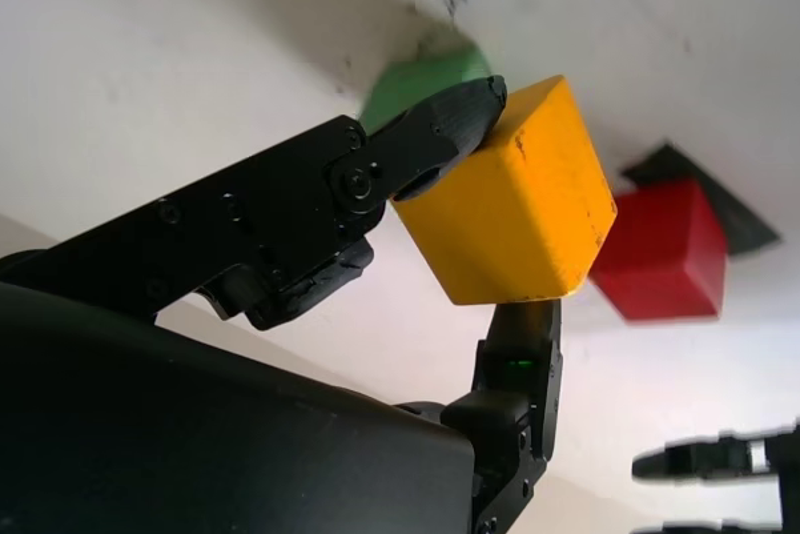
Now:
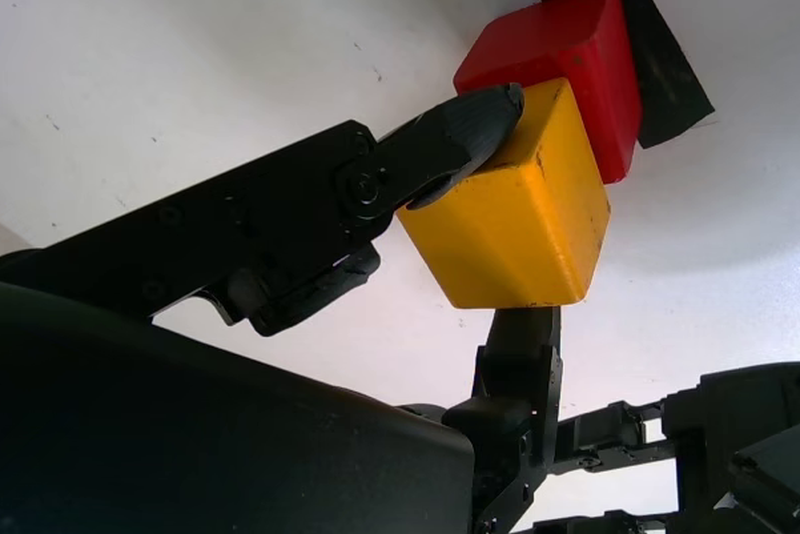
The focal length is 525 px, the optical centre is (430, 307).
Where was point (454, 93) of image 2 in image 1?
hidden
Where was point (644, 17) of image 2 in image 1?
[720, 193]
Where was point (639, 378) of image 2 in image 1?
[748, 388]
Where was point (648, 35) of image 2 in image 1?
[725, 201]
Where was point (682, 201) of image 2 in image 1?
[767, 285]
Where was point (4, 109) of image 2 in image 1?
hidden
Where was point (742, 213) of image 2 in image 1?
out of view
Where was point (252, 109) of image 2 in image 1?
[404, 242]
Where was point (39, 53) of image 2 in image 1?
hidden
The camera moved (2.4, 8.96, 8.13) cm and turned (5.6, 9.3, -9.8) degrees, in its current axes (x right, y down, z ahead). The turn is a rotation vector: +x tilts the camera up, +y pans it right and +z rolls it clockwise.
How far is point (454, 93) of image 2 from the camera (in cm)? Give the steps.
Same point in image 1: hidden, so can't triangulate
Estimated depth ≈ 22.5 cm
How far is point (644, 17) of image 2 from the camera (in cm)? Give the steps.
Same point in image 1: (720, 193)
Lens distortion: small
Without the rotation = (720, 193) rotated by (-5.6, -9.3, 9.8) degrees = (624, 291)
Parallax in y = 291 - 17 = 274 px
Pixels from centre = 291 - 307 = -16 px
Depth = (focal length · move down - pixels from centre · move ahead) / parallax = (525 · 8.96 - (-16) · 8.13) / 274 = (4704 - (-130.08)) / 274 = 4834.08 / 274 = 17.6 cm
